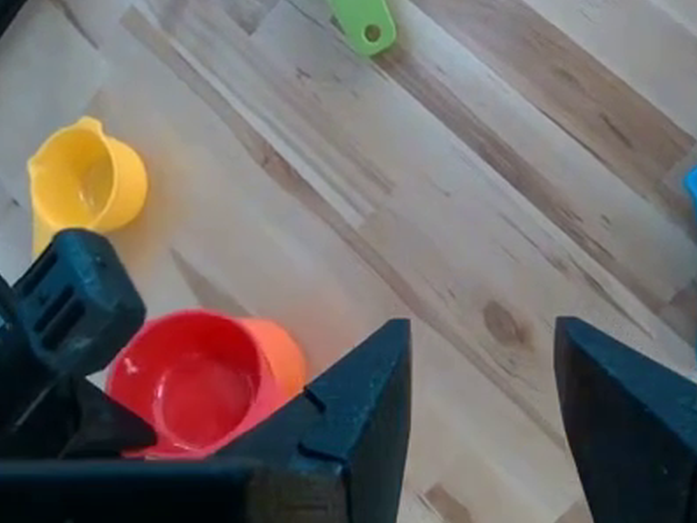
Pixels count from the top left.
Comparing the spot at pixel column 157, row 20 and the spot at pixel column 634, row 469, the smaller distance from the camera belongs to the spot at pixel column 634, row 469.
The distance between the lens and the spot at pixel column 682, row 88 is 295 mm.
The spot at pixel column 167, row 227 lies at roughly 430 mm from the camera.
The camera sees the spot at pixel column 473, row 300 at a depth of 342 mm.
From the lens, the spot at pixel column 418, row 102 is about 357 mm away.
The z-distance from the camera to the spot at pixel column 534, row 123 is 328 mm.
A straight line from the spot at pixel column 157, row 20 to the spot at pixel column 534, row 123 would be 290 mm long.
